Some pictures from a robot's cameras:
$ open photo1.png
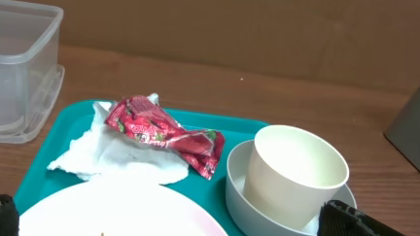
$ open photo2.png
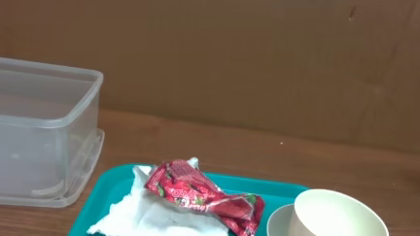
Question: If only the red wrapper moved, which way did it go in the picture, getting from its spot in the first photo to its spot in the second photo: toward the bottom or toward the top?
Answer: Toward the bottom.

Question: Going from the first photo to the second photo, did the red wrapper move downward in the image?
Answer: Yes.

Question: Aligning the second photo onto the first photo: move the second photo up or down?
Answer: Up.

